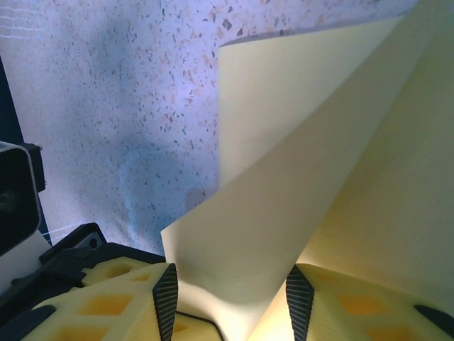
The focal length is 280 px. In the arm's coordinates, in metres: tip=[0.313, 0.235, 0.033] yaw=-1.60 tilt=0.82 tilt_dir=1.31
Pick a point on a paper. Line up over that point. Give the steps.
Paper: at (235, 246)
Going straight down, the gripper lands at: (234, 275)
Error right in the picture ≈ 0.000 m
Error up in the picture ≈ 0.011 m
Picture right, in the arm's axes = (cos(yaw), sin(yaw)) = (cos(-1.60), sin(-1.60)) = (-0.029, -1.000)
Picture up, in the arm's axes = (-sin(yaw), cos(yaw)) = (1.000, -0.029)
Move = error right × picture right + error up × picture up = 0.000 × (-0.029, -1.000) + 0.011 × (1.000, -0.029) = (0.011, 0.000) m
Target = tip + move = (0.313, 0.235) + (0.011, 0.000) = (0.324, 0.235) m
Length of the move = √(0.011² + 0.000²) = 0.011 m
Lined up to begin with (within 0.02 m)? 0.011 < 0.02, so yes
